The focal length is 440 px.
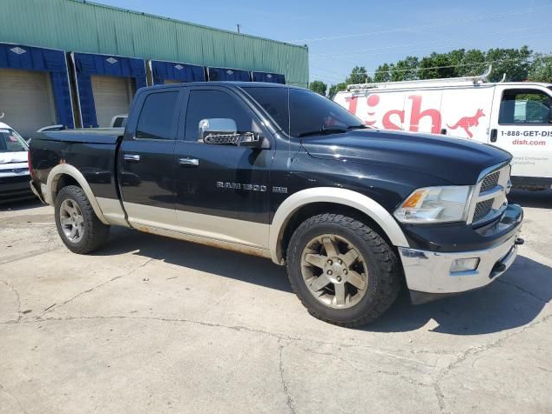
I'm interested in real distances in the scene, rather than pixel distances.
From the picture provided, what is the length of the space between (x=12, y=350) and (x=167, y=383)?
132cm

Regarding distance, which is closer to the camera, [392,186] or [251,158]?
[392,186]

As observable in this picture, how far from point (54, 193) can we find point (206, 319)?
3269mm

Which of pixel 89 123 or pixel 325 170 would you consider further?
pixel 89 123

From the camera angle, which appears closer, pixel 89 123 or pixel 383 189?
pixel 383 189

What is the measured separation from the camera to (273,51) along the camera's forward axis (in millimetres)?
29875

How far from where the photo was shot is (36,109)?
18536mm

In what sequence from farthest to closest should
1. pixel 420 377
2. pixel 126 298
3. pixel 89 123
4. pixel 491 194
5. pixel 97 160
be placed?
1. pixel 89 123
2. pixel 97 160
3. pixel 126 298
4. pixel 491 194
5. pixel 420 377

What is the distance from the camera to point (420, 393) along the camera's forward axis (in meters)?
2.59

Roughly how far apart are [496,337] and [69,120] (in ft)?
63.7

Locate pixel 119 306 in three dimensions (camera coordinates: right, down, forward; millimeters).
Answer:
(-1397, 891, 3905)

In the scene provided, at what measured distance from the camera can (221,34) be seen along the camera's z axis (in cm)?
2593

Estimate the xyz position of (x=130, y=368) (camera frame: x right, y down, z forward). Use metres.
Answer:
(-0.97, 1.08, 2.92)

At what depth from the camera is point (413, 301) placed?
312 cm

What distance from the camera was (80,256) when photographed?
213 inches

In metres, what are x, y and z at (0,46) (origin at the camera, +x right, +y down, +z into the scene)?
(-10.31, -6.01, 16.35)

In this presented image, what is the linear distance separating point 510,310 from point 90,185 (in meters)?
4.49

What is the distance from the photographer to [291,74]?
3181 cm

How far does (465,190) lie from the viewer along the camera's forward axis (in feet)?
9.76

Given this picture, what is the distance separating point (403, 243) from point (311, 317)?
3.49 feet

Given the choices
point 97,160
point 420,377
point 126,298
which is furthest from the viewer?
point 97,160

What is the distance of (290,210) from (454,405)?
1731 mm

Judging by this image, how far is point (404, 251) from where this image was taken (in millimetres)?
3014
